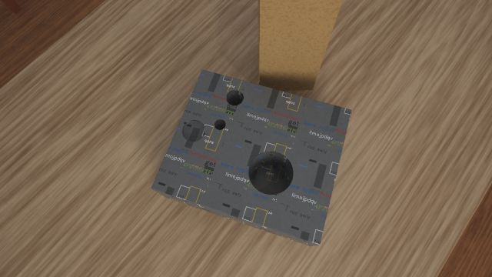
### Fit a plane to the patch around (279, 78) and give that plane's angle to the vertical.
0°

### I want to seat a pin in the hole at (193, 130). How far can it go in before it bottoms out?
0.4 cm

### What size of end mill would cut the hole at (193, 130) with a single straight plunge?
2.3 cm

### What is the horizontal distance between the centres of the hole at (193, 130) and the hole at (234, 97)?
5.4 cm

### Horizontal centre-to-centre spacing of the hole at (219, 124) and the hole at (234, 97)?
3.3 cm

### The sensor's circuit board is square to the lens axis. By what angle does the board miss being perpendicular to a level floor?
70°

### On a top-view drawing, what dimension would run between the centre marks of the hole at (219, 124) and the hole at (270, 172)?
7.0 cm

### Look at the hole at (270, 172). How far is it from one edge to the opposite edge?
4.2 cm

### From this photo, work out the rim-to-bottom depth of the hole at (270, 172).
5.1 cm

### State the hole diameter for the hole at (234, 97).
1.8 cm

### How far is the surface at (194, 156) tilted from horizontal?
0°

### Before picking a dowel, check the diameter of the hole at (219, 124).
1.2 cm

